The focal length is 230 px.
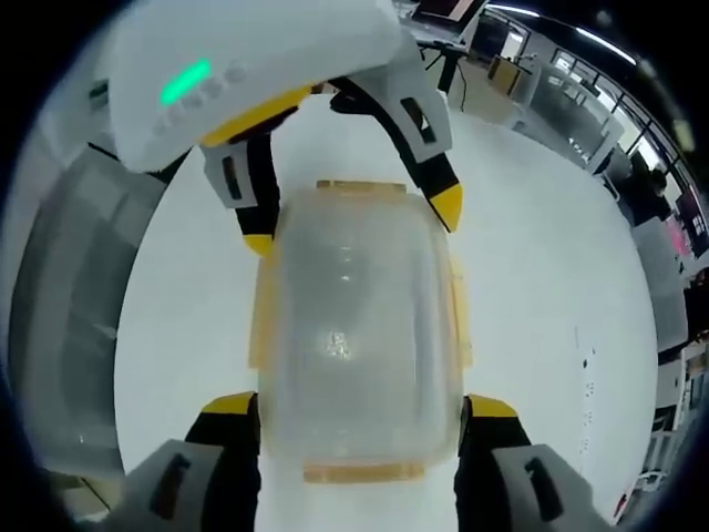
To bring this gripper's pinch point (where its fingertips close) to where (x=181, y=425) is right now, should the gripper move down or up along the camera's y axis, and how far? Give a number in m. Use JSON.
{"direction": "down", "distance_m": 0.080}

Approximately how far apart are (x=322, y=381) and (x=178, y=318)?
16.1cm

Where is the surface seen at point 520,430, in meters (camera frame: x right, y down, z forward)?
(0.060, 0.054, 0.056)

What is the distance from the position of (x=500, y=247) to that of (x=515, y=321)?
0.285ft

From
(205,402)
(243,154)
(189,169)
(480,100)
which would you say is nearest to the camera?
(243,154)

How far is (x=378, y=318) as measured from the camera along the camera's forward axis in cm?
16.2

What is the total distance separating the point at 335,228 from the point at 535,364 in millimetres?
240

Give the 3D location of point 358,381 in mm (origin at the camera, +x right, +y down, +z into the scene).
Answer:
(1, 66, 145)

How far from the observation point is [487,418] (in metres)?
0.071

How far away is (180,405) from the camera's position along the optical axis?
0.150 metres

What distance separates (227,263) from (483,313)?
25.4cm

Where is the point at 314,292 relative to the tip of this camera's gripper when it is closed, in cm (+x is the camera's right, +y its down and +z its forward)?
(-4.2, -4.9, 3.7)

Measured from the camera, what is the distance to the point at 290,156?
0.265 meters

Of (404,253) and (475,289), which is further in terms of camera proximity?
(475,289)

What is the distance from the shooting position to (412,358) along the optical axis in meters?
0.152

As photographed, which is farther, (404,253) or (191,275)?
(191,275)

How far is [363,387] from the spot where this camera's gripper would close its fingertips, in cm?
2.2

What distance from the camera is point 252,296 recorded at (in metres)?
0.195

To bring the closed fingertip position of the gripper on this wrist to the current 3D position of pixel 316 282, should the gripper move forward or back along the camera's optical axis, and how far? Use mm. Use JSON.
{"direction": "forward", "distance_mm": 39}

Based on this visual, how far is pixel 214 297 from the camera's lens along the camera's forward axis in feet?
0.628

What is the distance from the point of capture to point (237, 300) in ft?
0.630

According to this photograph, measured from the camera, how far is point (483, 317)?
0.198m

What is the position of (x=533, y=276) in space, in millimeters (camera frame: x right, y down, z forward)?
(210, -8, 219)

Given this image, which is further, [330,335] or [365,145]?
[365,145]

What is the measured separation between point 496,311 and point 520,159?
0.336m

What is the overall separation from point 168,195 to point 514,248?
47.0 cm

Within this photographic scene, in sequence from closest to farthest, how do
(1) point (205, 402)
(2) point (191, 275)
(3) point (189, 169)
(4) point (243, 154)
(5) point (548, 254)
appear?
(4) point (243, 154) < (1) point (205, 402) < (2) point (191, 275) < (5) point (548, 254) < (3) point (189, 169)
